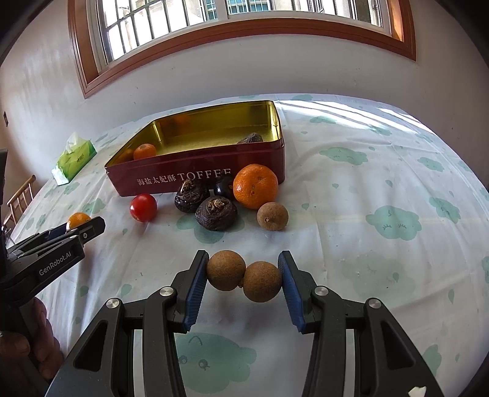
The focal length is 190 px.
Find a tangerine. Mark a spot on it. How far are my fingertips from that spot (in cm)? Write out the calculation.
Where the fingertips would meet: pixel (245, 259), depth ~ 12.9 cm
Tangerine: pixel (255, 185), depth ~ 15.8 cm
Ahead = object depth - fingertip depth = 15.8 - 12.9 = 2.9 cm
Right of the fingertips ~ 0.9 cm
Down from the fingertips ~ -5.6 cm
Straight-line distance = sqrt(ahead**2 + right**2 + down**2) = sqrt(2.9**2 + 0.9**2 + (-5.6)**2) = 6.4 cm
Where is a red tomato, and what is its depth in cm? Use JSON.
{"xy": [143, 207], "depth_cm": 17.3}
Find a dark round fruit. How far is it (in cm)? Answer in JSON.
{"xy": [223, 188], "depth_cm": 18.0}
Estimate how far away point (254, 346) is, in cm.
9.5
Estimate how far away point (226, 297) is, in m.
0.121
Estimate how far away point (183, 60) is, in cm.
51.3
